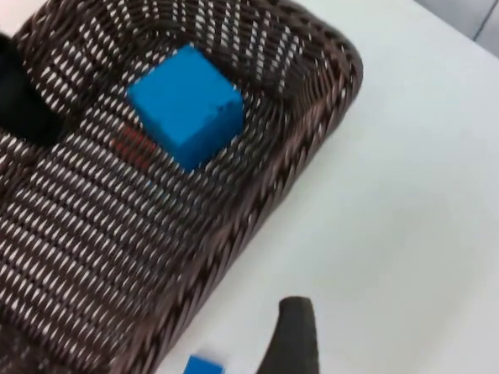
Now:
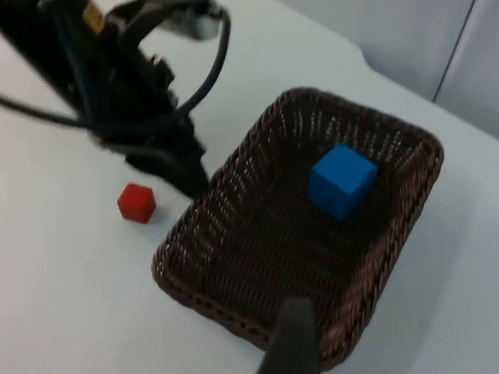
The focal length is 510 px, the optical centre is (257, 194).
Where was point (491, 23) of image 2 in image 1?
out of view
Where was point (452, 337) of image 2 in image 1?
[470, 310]
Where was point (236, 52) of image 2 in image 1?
out of view
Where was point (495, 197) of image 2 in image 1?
out of view
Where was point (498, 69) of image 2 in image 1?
out of view
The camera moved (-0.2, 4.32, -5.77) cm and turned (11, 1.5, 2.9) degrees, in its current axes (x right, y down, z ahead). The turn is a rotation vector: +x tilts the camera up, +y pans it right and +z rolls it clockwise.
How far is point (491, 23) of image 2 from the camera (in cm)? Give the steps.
In image 1: out of view, so can't triangulate
Estimated depth ≈ 58.5 cm
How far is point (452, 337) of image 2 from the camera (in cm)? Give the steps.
In image 1: (470, 310)
Lens distortion: small
Without the rotation = (470, 310) rotated by (-11, -1.5, -2.9) degrees = (476, 406)
Parallax in y = 406 - 337 = 69 px
Pixels from centre = 406 - 194 = 212 px
Depth = (focal length · move down - pixels from centre · move ahead) / parallax = (510 · 4.32 - 212 · (-5.77)) / 69 = (2203.2 - (-1223.24)) / 69 = 3426.44 / 69 = 49.7 cm
